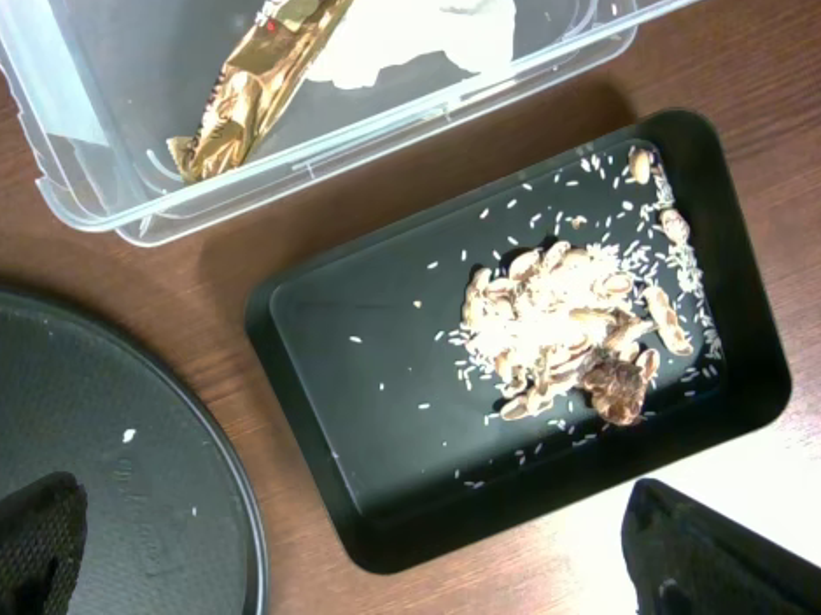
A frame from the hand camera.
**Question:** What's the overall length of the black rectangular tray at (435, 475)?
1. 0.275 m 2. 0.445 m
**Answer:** 1

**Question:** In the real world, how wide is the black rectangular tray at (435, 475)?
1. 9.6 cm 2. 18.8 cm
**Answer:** 2

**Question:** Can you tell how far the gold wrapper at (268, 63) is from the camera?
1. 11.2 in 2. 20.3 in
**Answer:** 1

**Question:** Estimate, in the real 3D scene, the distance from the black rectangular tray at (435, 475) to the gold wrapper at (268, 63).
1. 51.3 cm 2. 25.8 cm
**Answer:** 2

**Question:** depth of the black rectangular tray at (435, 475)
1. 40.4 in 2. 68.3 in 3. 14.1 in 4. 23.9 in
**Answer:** 3

